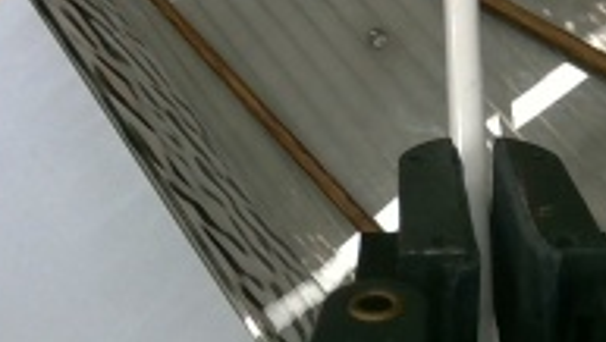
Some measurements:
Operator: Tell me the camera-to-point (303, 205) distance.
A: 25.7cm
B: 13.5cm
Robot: A
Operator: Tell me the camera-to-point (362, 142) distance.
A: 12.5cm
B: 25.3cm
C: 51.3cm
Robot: B
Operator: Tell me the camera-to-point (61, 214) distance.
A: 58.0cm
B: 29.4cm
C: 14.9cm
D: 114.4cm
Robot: B
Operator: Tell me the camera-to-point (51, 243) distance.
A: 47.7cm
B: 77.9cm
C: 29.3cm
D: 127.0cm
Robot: C
